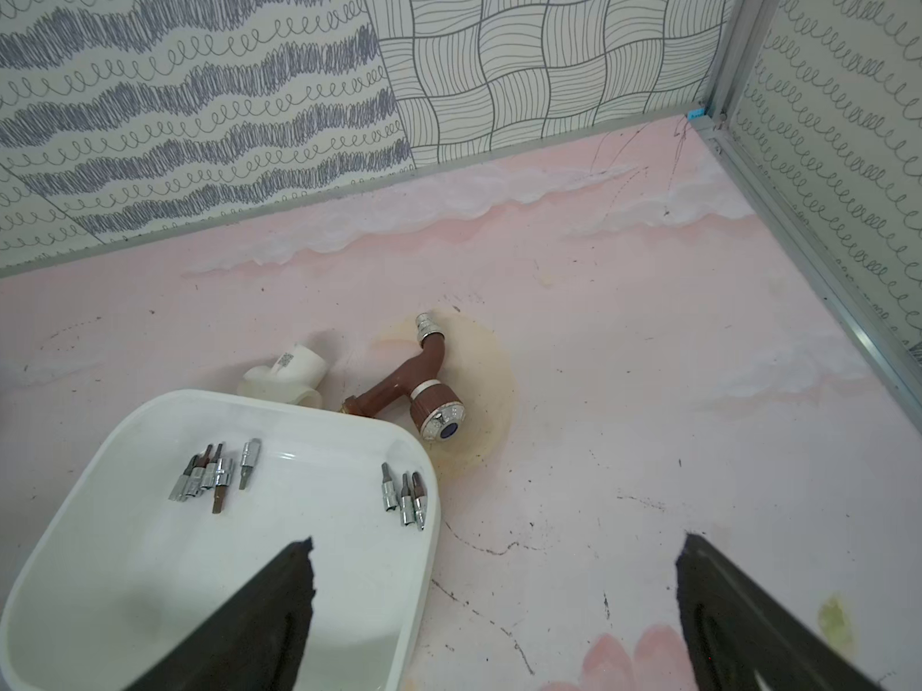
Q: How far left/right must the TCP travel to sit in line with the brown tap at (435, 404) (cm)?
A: Left by 4.2 centimetres
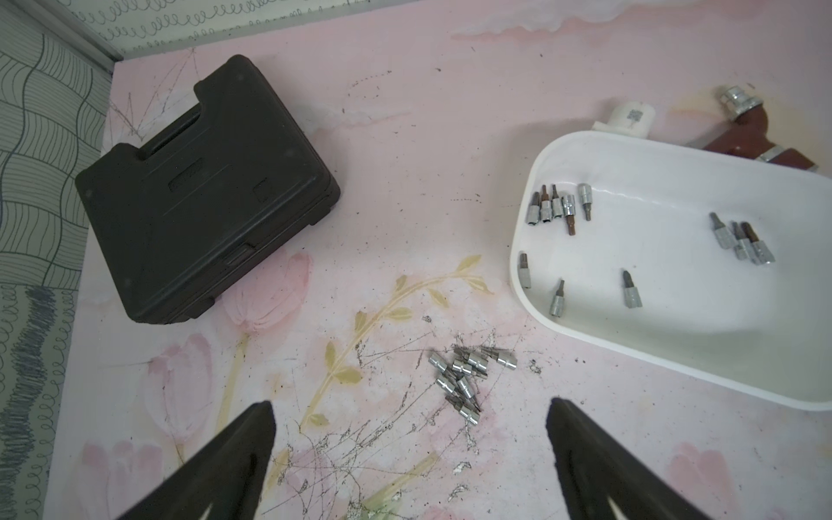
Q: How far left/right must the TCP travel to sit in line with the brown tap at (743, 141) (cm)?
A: Right by 31.1 centimetres
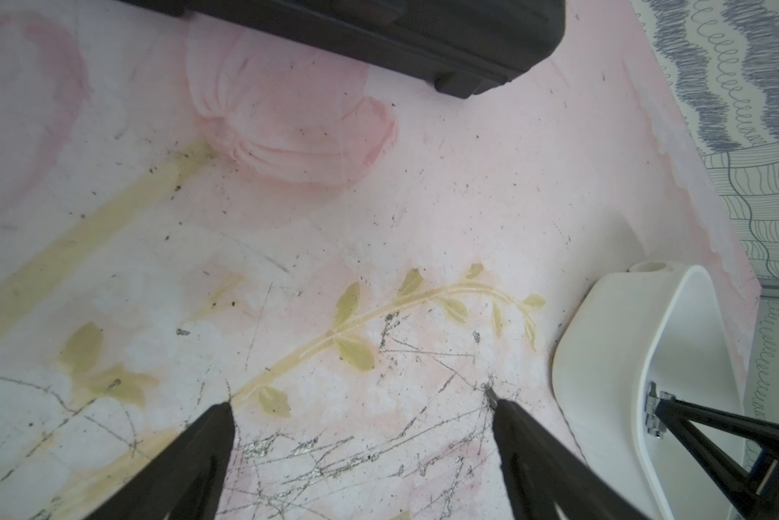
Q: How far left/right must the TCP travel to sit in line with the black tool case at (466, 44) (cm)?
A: Right by 5.1 centimetres
